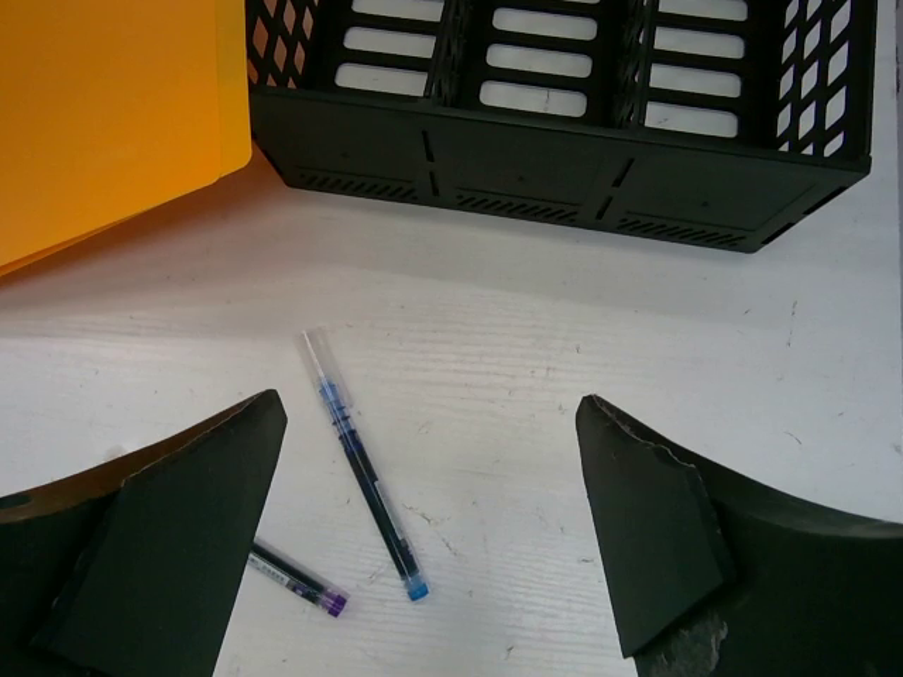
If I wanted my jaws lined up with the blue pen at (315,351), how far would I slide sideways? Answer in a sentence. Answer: My estimate is 2.6 inches left.
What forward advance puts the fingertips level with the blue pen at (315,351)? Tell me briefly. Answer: 3.8 inches.
